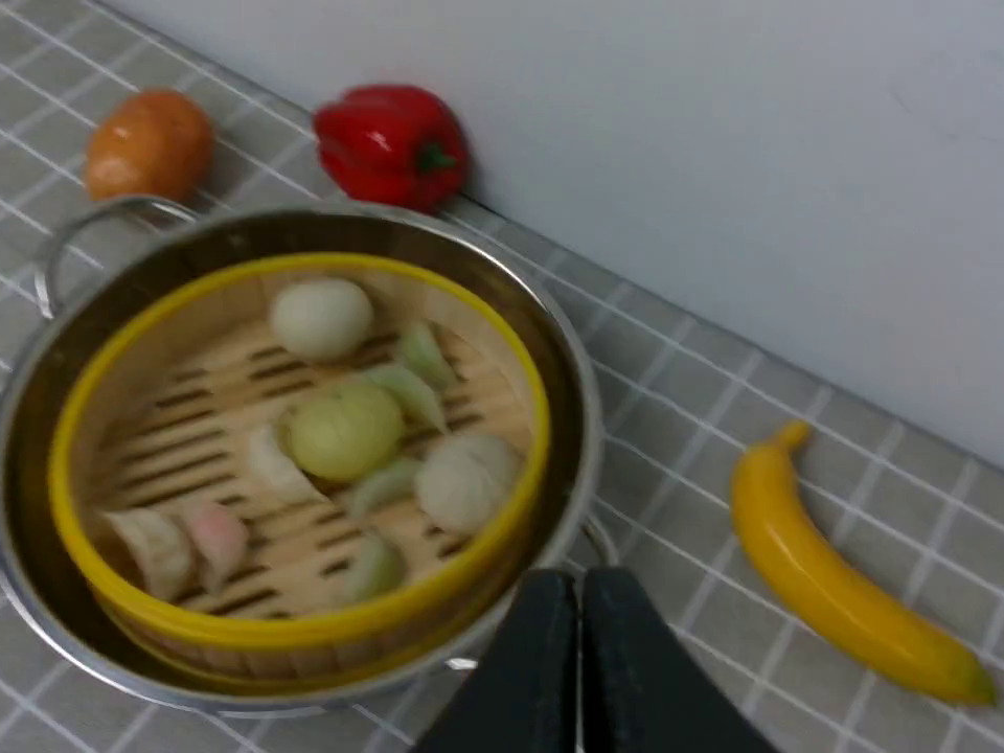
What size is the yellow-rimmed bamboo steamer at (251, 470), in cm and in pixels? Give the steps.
True span ≈ 22.9 cm
Opposite edges: (48, 470), (543, 470)
Apparent span = 543 − 48 = 495 px
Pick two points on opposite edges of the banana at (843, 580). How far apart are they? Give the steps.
True span ≈ 15.7 cm
Opposite edges: (748, 450), (924, 692)
Apparent span = √((924 − 748)² + (692 − 450)²) = 299 px
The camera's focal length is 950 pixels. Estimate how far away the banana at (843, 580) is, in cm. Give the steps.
Distance = focal length × true span ÷ apparent span = 950 × 15.7 ÷ 299 = 49.9 cm
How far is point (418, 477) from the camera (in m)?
0.473
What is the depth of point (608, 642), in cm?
9.5
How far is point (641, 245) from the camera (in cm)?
61.1
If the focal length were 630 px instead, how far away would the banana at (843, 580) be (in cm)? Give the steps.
Distance = focal length × true span ÷ apparent span = 630 × 15.7 ÷ 299 = 33.1 cm
